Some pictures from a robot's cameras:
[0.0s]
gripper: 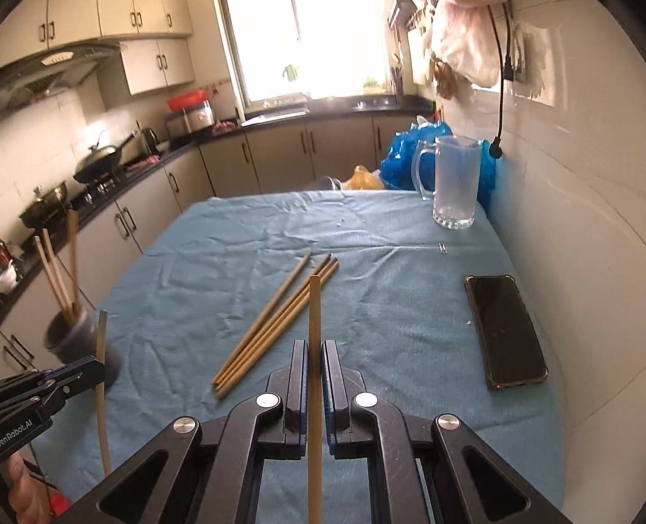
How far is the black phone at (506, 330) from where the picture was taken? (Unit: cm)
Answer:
24.8
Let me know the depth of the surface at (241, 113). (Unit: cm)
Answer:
161.4
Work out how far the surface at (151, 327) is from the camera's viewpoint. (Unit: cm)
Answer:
32.5
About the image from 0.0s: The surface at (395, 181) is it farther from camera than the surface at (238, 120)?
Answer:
No
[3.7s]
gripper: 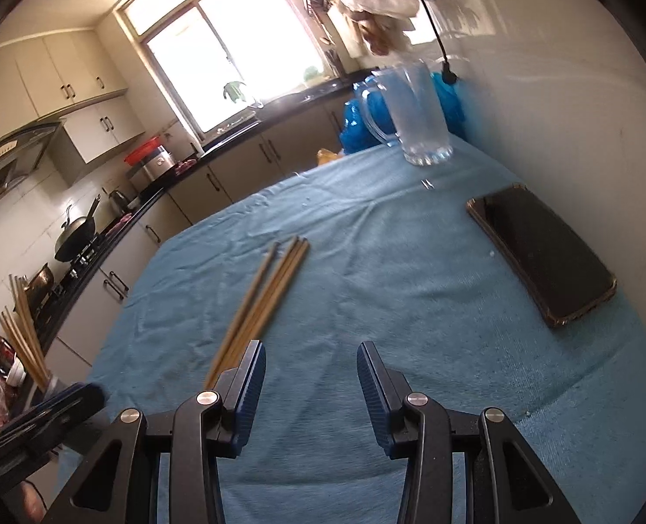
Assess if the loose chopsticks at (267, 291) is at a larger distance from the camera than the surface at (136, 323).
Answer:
No
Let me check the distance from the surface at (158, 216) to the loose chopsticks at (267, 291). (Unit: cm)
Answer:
144.2
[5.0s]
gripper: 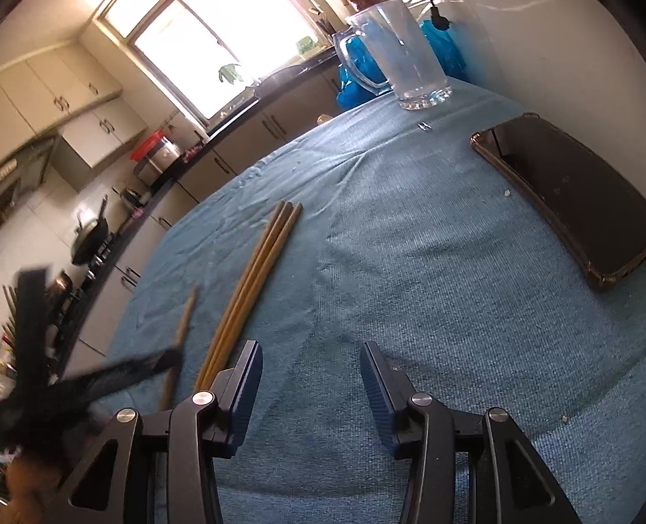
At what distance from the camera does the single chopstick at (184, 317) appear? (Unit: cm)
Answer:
25.3
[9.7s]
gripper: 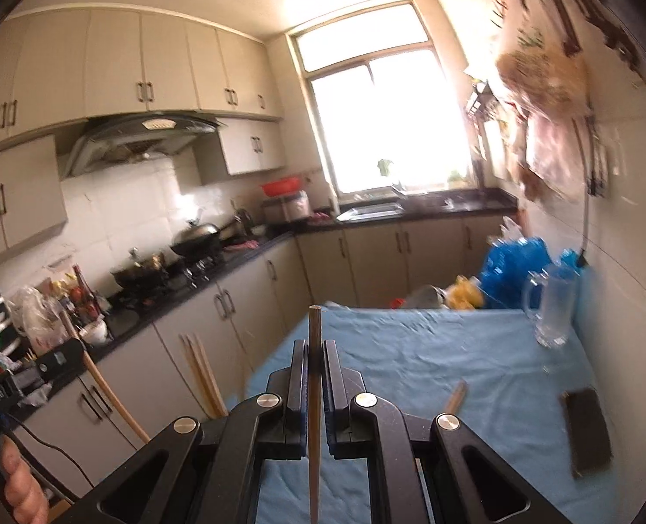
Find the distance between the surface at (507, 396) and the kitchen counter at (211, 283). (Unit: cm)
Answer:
119.5
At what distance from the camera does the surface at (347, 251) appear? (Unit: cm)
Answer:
171.4
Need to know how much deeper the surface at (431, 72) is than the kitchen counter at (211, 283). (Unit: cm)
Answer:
38.0
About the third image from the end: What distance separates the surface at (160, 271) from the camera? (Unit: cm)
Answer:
47.1
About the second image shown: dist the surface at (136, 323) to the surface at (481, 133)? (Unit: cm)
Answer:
78.2
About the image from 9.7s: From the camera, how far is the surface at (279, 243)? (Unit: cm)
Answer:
167.4
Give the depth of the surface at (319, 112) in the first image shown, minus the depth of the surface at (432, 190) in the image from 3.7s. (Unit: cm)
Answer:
102.4
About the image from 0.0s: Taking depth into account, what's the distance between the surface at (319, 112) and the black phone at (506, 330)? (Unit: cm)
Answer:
142.4
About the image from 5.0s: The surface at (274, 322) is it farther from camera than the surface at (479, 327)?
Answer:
Yes
